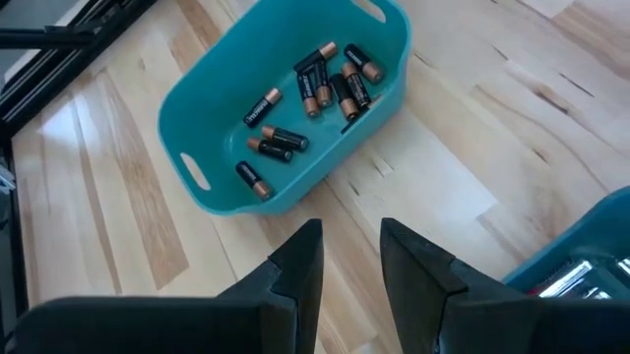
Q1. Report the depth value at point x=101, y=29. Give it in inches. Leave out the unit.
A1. 19.0

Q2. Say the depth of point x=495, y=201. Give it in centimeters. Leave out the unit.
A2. 23.6

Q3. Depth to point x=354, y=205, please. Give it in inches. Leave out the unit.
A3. 10.9

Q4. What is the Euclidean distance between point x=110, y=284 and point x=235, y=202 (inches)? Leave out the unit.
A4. 7.9

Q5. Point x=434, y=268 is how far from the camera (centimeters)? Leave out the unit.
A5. 7.1

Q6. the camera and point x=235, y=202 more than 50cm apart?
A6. no

